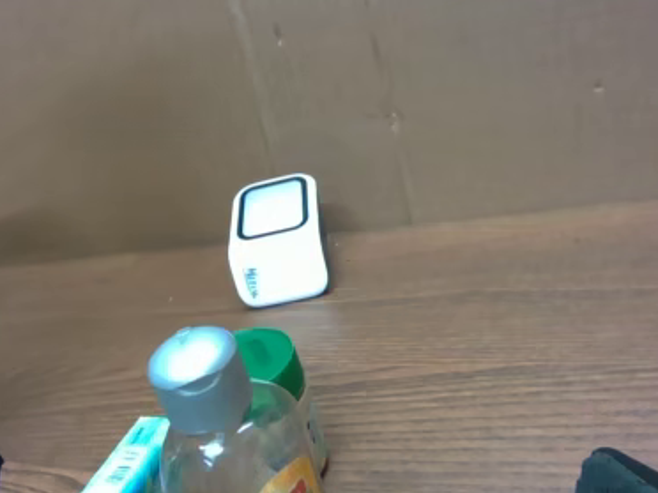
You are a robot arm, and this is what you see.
From this vantage point, how far off is the spot at pixel x=283, y=16? No need to be exact.
23 in
Estimate how far from the lens the spot at pixel x=66, y=45 is. No need to be exact.
27 in
Compare the depth of the spot at pixel x=612, y=299 and the spot at pixel x=473, y=124; which is closer to the camera?
The spot at pixel x=612, y=299
I want to know how far the spot at pixel x=552, y=30 is from the camera. No need to be exact.
21 in
Let me check the distance from the spot at pixel x=473, y=124 to the spot at pixel x=59, y=184. No need to be exact.
22 in
Give me the depth of the spot at pixel x=59, y=184. No need to be exact.
31 in
Estimate depth: the spot at pixel x=91, y=152. No need to be exact.
30 in
